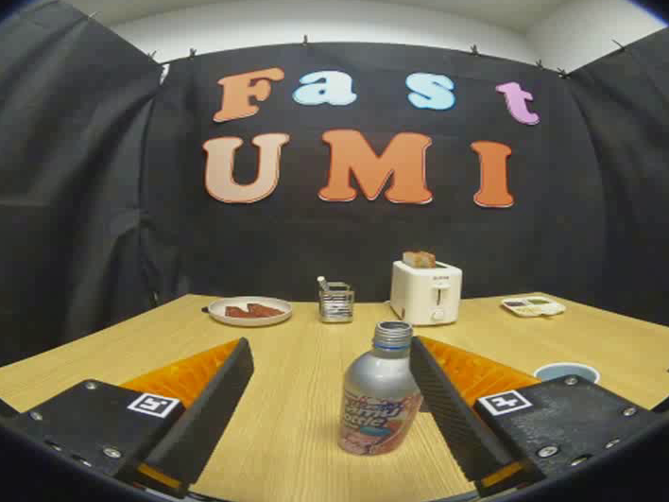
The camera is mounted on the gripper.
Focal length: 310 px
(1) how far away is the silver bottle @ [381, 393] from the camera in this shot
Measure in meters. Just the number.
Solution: 0.206
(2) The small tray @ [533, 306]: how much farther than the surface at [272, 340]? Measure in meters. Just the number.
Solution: 0.111
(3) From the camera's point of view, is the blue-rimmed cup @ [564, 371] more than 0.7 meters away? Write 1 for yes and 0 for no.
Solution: 0
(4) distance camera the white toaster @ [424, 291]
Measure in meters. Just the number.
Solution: 0.642
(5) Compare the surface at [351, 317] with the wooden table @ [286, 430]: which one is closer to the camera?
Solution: wooden table @ [286, 430]
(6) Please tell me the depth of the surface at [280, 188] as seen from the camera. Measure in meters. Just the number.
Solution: 0.842
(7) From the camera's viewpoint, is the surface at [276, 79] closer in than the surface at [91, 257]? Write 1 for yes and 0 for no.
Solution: 0
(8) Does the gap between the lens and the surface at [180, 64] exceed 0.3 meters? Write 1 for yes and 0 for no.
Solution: 1
